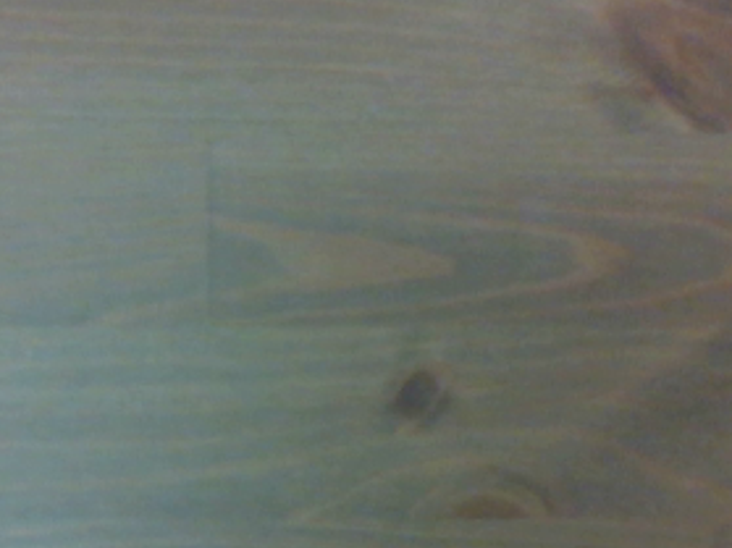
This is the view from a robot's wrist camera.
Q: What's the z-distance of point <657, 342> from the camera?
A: 40.7cm
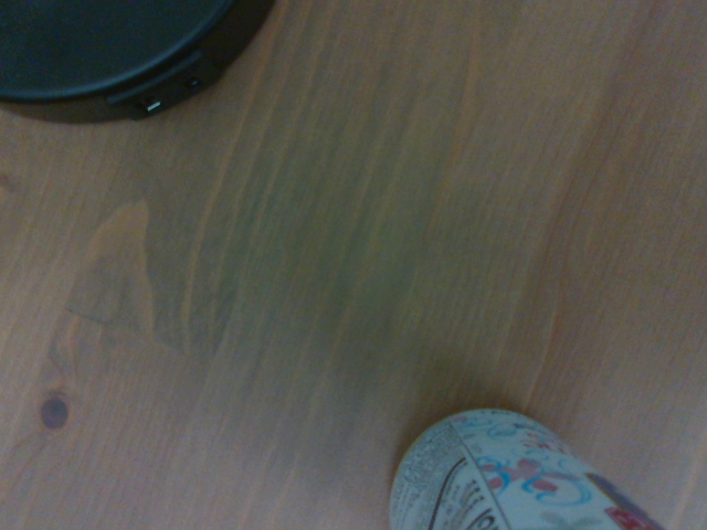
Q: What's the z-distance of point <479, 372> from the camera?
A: 21.7cm
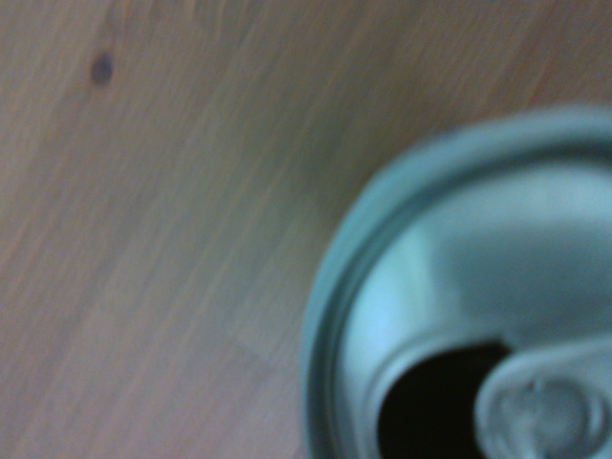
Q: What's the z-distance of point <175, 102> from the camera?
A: 22.0cm
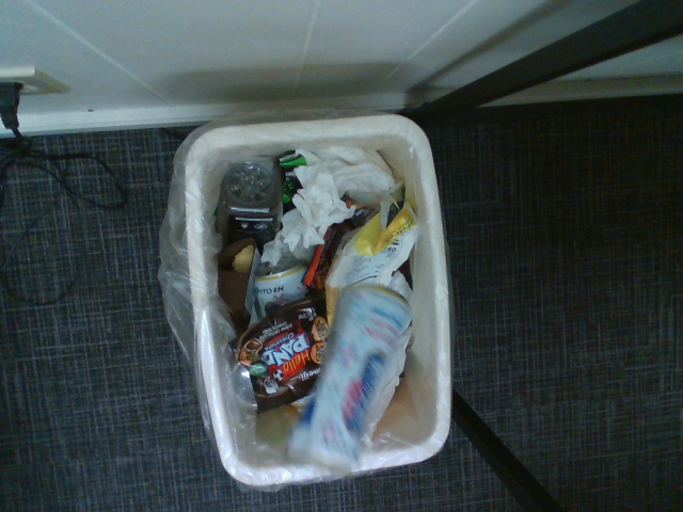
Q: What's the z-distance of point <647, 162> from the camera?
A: 95.5cm
